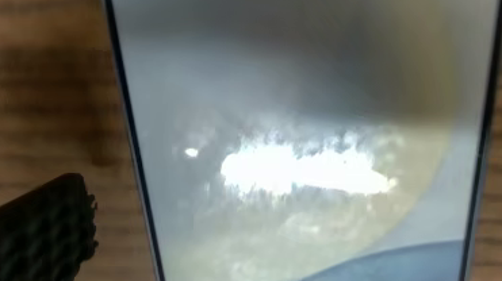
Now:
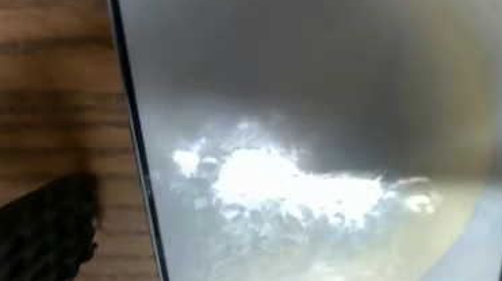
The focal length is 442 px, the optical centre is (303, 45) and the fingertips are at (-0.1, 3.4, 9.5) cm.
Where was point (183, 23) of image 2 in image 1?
out of view
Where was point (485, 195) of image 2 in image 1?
[451, 141]
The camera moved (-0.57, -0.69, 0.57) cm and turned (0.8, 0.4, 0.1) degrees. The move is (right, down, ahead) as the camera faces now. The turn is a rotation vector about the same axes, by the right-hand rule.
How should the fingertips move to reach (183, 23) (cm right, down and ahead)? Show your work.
In image 1: out of view, so can't triangulate
Depth by eye ≈ 8.2 cm
Right of the camera = (x - centre x) * depth / focal length = (183 - 303) * 8.2 / 442 = -2.2 cm
Down from the camera = (y - centre y) * depth / focal length = (23 - 45) * 8.2 / 442 = -0.4 cm
From the fingertips = (right, down, depth) - fingertips = (-2.2, -0.4, 8.2) - (-0.1, 3.4, 9.5) = (-2.1, -3.8, -1.3) cm
Between the fingers? no
